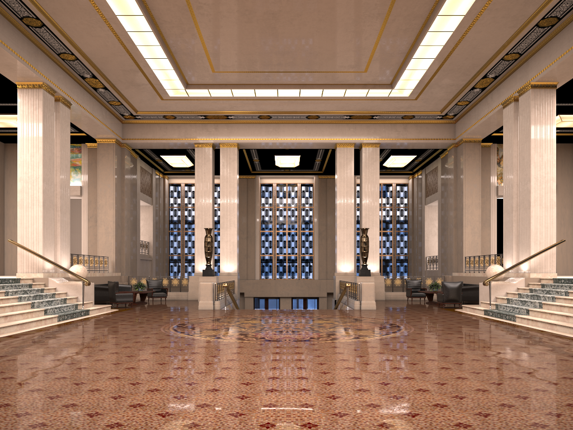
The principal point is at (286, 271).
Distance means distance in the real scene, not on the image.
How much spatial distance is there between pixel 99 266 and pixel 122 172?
14.0 feet

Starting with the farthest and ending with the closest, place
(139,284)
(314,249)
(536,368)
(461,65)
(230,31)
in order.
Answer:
(314,249) > (139,284) > (461,65) > (230,31) > (536,368)

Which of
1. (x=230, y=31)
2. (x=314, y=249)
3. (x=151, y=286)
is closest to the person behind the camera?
(x=230, y=31)

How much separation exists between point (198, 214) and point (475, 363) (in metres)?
15.5

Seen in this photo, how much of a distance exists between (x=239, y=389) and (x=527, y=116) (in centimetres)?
1280

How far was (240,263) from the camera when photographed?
2677cm

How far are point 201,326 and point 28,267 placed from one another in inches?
254

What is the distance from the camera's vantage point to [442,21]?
39.9 feet

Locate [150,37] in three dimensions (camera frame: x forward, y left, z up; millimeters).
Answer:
(13021, 3599, 6172)

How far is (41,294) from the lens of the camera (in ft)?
39.9

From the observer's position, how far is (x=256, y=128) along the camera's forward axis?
19894 mm

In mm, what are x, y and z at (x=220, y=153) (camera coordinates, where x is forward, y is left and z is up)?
(20073, 2677, 4799)

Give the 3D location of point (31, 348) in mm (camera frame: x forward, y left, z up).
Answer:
(7304, 3785, -1139)

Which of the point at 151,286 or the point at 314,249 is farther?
the point at 314,249

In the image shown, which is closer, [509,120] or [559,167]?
[509,120]

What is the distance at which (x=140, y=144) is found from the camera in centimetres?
2017

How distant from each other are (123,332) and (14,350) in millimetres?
2285

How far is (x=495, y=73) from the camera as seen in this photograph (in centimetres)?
1513

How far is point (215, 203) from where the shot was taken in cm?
2743

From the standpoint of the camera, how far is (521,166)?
46.4 ft

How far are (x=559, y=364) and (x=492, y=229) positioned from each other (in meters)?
15.2

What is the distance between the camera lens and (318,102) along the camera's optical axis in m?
18.0

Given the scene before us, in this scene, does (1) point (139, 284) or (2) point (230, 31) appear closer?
(2) point (230, 31)
